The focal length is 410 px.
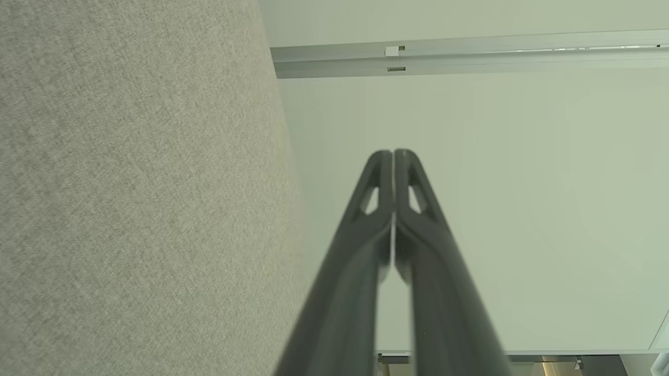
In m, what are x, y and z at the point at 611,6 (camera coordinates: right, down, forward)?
(0.457, -0.298, 0.578)

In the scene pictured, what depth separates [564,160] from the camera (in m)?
0.775

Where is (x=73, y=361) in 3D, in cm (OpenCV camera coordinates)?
(-11.4, 7.6, 19.4)

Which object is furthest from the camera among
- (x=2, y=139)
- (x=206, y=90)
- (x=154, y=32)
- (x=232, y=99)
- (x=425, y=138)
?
(x=425, y=138)

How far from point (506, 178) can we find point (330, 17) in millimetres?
493

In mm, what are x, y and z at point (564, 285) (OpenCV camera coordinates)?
(580, 249, 979)

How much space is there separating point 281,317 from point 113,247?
250 millimetres

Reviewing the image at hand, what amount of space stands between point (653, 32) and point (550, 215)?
428 mm

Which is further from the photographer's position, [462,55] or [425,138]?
[425,138]

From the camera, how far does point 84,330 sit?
19.8 centimetres

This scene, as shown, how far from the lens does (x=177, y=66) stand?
0.809 feet

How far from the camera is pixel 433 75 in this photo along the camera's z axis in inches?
28.81

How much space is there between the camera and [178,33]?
24.7cm

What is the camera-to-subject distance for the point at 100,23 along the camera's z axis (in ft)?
0.621

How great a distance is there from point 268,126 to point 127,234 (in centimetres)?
19.4

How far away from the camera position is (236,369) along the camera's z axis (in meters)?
0.339

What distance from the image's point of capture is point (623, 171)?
75.9cm

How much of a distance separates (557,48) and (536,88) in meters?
0.084

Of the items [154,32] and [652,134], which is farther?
[652,134]

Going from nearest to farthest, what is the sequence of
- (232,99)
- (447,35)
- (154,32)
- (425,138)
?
(154,32)
(232,99)
(447,35)
(425,138)

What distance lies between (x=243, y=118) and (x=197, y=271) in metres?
0.125

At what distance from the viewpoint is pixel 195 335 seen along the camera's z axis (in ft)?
0.927

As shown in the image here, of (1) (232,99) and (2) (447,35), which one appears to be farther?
(2) (447,35)
